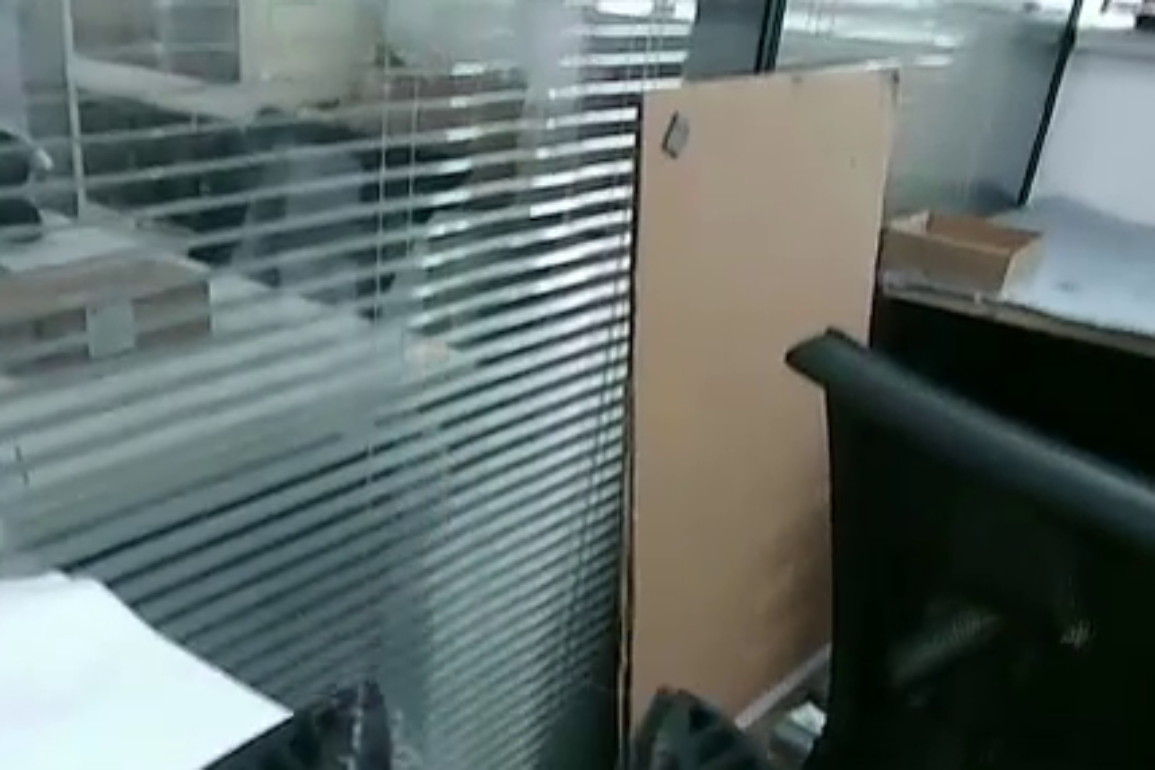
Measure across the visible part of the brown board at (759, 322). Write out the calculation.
True size ≈ 66.5 cm
Edge pixels: (746, 705), (769, 75)
Apparent size = √((769 − 746)² + (705 − 75)²) = 630 px
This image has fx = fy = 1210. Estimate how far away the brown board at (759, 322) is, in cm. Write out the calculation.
Distance from the camera = focal length × true size / apparent size = 1210 × 66.5 / 630 = 127.7 cm
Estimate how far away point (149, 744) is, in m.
0.584
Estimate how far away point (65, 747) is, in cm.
57.7
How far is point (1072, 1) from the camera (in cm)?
184.3
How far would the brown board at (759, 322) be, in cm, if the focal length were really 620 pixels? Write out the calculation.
Distance from the camera = focal length × true size / apparent size = 620 × 66.5 / 630 = 65.4 cm
